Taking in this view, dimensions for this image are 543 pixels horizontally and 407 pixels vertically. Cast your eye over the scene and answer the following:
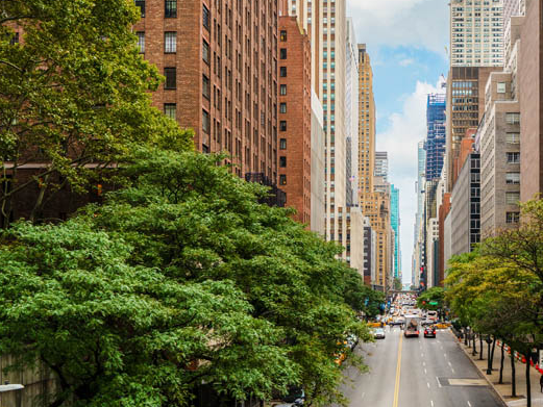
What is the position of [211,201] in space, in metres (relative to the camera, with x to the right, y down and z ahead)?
(-2.47, -0.11, 30.17)

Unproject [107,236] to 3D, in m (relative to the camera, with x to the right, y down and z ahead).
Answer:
(-4.82, 0.97, 22.01)

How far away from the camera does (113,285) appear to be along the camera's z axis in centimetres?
1804

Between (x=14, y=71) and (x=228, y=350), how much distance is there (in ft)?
39.9

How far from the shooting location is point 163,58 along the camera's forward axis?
55.1m

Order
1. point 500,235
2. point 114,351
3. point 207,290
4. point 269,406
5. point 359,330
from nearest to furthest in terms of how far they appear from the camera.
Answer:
point 114,351 → point 207,290 → point 359,330 → point 500,235 → point 269,406

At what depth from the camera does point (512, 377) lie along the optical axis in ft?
167

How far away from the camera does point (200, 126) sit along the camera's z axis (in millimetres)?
55091

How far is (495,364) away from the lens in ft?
215

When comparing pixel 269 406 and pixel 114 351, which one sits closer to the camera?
pixel 114 351

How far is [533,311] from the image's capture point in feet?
98.7

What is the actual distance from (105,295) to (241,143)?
172 ft

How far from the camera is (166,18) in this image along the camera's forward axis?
55319mm

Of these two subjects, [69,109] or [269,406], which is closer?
[69,109]

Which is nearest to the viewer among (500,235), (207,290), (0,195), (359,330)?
(207,290)

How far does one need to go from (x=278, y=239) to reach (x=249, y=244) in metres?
3.70

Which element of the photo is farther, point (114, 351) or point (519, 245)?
point (519, 245)

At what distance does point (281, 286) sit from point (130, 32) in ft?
39.5

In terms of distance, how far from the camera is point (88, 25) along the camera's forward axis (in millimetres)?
25156

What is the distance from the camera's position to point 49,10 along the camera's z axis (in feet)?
72.0

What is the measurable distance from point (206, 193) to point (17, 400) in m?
11.6

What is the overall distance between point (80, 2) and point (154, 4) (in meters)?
33.9

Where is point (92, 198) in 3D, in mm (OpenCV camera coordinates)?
(-12056, -424, 50208)
